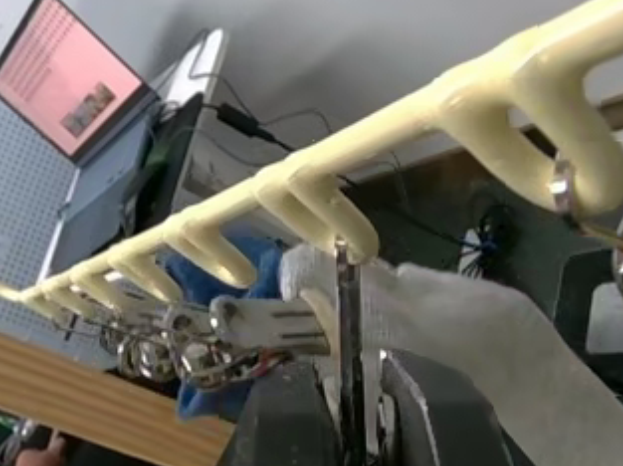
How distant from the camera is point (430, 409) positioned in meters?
0.079

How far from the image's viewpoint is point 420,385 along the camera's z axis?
0.085m

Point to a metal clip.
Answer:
(345, 351)

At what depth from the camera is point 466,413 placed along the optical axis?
0.079 meters

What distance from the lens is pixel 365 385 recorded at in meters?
0.101

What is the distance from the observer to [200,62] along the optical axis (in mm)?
1197

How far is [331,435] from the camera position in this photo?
0.077 metres

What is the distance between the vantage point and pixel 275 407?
80mm

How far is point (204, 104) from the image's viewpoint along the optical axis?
1.108 metres
